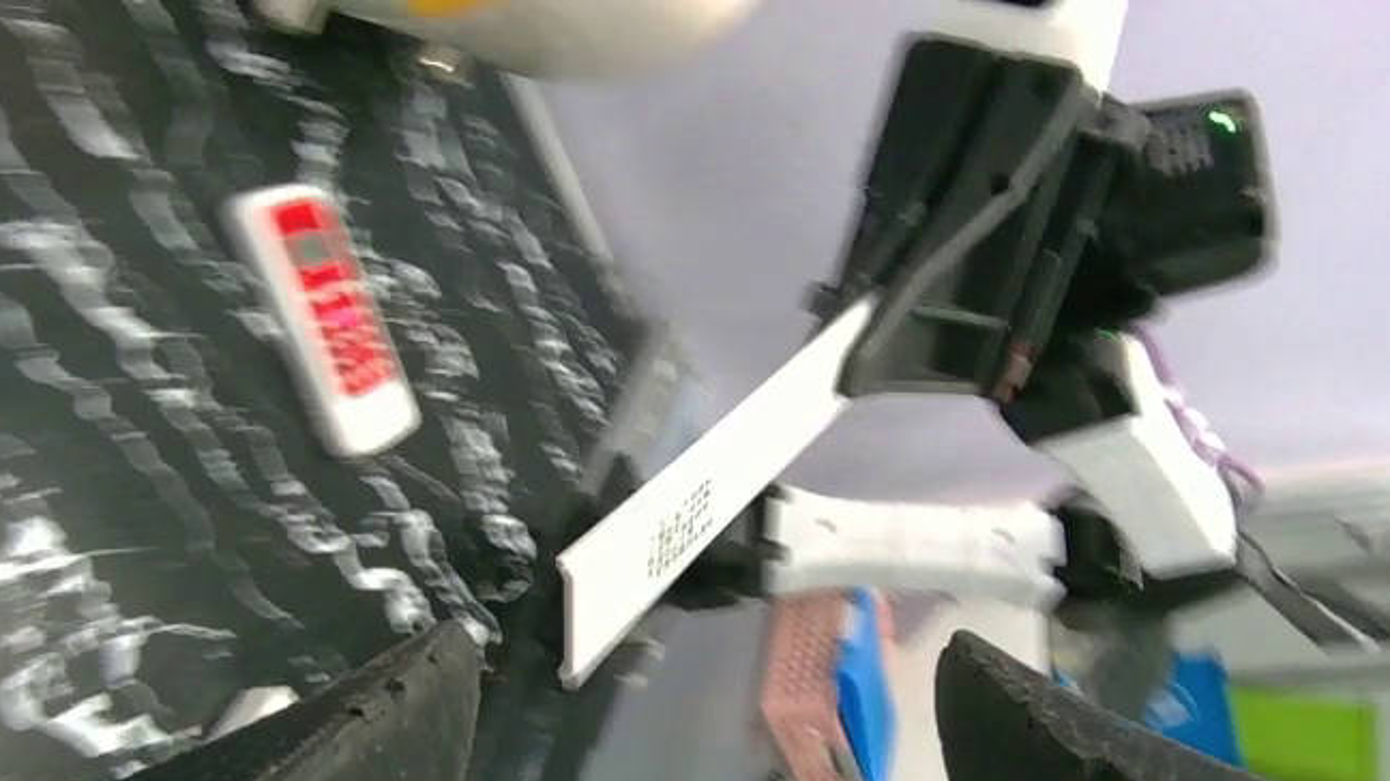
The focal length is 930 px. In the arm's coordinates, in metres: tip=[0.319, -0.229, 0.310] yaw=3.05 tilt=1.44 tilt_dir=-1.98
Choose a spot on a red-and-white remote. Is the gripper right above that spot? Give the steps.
Red-and-white remote: at (288, 226)
Going straight down, the gripper lands: left of the picture
Error right in the picture ≈ 0.127 m
Error up in the picture ≈ 0.253 m
Picture right, in the arm's axes = (cos(yaw), sin(yaw)) = (cos(3.05), sin(3.05)) = (-0.996, 0.091)
Picture up, in the arm's axes = (-sin(yaw), cos(yaw)) = (-0.091, -0.996)
Move = error right × picture right + error up × picture up = 0.127 × (-0.996, 0.091) + 0.253 × (-0.091, -0.996) = (-0.150, -0.240) m
New position = tip + move = (0.319, -0.229) + (-0.150, -0.240) = (0.169, -0.469) m
Length of the move = √((-0.150)² + (-0.240)²) = 0.283 m
Lined up (within 0.02 m)? 0.283 ≥ 0.02, so no
